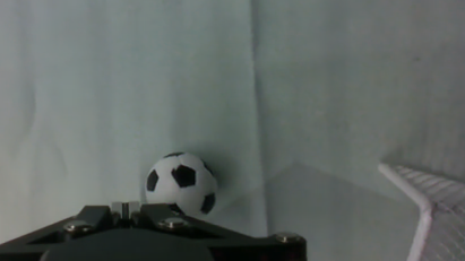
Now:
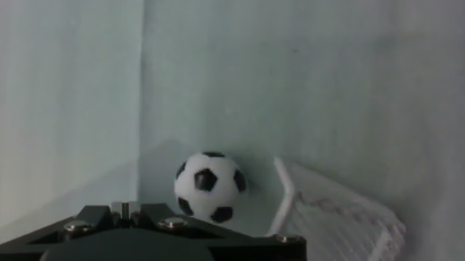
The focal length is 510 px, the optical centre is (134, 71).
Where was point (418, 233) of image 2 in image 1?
out of view
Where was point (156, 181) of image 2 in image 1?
[284, 207]
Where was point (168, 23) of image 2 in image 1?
[279, 44]
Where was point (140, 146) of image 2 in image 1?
[263, 172]
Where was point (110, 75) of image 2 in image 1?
[223, 103]
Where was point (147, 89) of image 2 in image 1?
[264, 114]
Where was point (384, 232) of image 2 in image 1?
out of view
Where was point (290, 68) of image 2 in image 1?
[411, 77]
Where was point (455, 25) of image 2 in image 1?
out of view
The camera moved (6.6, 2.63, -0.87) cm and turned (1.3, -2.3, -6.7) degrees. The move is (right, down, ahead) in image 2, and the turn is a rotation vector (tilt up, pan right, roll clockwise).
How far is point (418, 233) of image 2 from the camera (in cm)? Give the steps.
In image 1: out of view, so can't triangulate
Estimated depth ~ 24.7 cm
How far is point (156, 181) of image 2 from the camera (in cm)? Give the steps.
In image 1: (284, 207)
Lens distortion: small
With the camera's turn undone = (284, 207) rotated by (-1.3, 2.3, 6.7) degrees = (290, 239)
Disparity in x = 290 - 156 = 134 px
Pixels from centre = 290 - 134 = 156 px
Depth = (focal length * move right - pixels from centre * move ahead) / disparity = (510 * 6.6 - 156 * (-0.87)) / 134 = (3366 - (-135.72)) / 134 = 3501.72 / 134 = 26.1 cm
